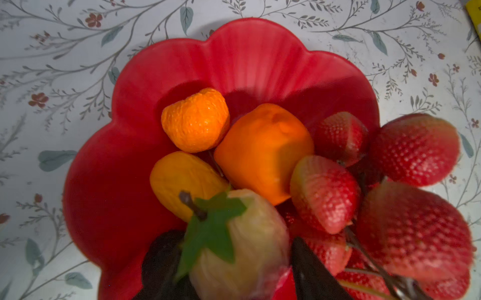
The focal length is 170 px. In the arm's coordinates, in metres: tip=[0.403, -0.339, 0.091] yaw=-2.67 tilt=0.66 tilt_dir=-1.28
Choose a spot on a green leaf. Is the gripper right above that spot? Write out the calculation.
Green leaf: pixel (216, 234)
Where the gripper would land: (239, 247)
Gap right in the image ≈ -0.012 m
Gap up in the image ≈ 0.013 m
Image right, in the arm's axes = (cos(yaw), sin(yaw)) = (cos(-2.67), sin(-2.67)) = (-0.891, -0.454)
Image up, in the arm's axes = (-sin(yaw), cos(yaw)) = (0.454, -0.891)
Move = gap right × image right + gap up × image up = -0.012 × (-0.891, -0.454) + 0.013 × (0.454, -0.891) = (0.017, -0.006) m
Target = tip + move = (0.403, -0.339) + (0.017, -0.006) = (0.420, -0.345) m
Length of the move = √(0.017² + (-0.006)²) = 0.018 m
Lined up (within 0.02 m)? 0.018 < 0.02, so yes
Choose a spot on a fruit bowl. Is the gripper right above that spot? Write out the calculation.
Fruit bowl: pixel (247, 56)
Where the gripper would land: (239, 247)
Gap right in the image ≈ 0.012 m
Gap up in the image ≈ 0.139 m
Image right, in the arm's axes = (cos(yaw), sin(yaw)) = (cos(-2.67), sin(-2.67)) = (-0.891, -0.454)
Image up, in the arm's axes = (-sin(yaw), cos(yaw)) = (0.454, -0.891)
Move = gap right × image right + gap up × image up = 0.012 × (-0.891, -0.454) + 0.139 × (0.454, -0.891) = (0.052, -0.129) m
Target = tip + move = (0.403, -0.339) + (0.052, -0.129) = (0.455, -0.468) m
Length of the move = √(0.052² + (-0.129)²) = 0.139 m
Lined up (within 0.02 m)? 0.139 ≥ 0.02, so no
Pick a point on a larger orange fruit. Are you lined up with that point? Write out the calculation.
Larger orange fruit: pixel (262, 150)
Where the gripper would land: (239, 247)
Gap right in the image ≈ 0.015 m
Gap up in the image ≈ 0.052 m
Image right, in the arm's axes = (cos(yaw), sin(yaw)) = (cos(-2.67), sin(-2.67)) = (-0.891, -0.454)
Image up, in the arm's axes = (-sin(yaw), cos(yaw)) = (0.454, -0.891)
Move = gap right × image right + gap up × image up = 0.015 × (-0.891, -0.454) + 0.052 × (0.454, -0.891) = (0.010, -0.053) m
Target = tip + move = (0.403, -0.339) + (0.010, -0.053) = (0.413, -0.392) m
Length of the move = √(0.010² + (-0.053)²) = 0.054 m
Lined up (within 0.02 m)? 0.054 ≥ 0.02, so no
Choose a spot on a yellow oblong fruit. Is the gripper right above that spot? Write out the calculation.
Yellow oblong fruit: pixel (182, 179)
Where the gripper would land: (239, 247)
Gap right in the image ≈ -0.037 m
Gap up in the image ≈ 0.036 m
Image right, in the arm's axes = (cos(yaw), sin(yaw)) = (cos(-2.67), sin(-2.67)) = (-0.891, -0.454)
Image up, in the arm's axes = (-sin(yaw), cos(yaw)) = (0.454, -0.891)
Move = gap right × image right + gap up × image up = -0.037 × (-0.891, -0.454) + 0.036 × (0.454, -0.891) = (0.049, -0.015) m
Target = tip + move = (0.403, -0.339) + (0.049, -0.015) = (0.452, -0.354) m
Length of the move = √(0.049² + (-0.015)²) = 0.051 m
Lined up (within 0.02 m)? 0.051 ≥ 0.02, so no
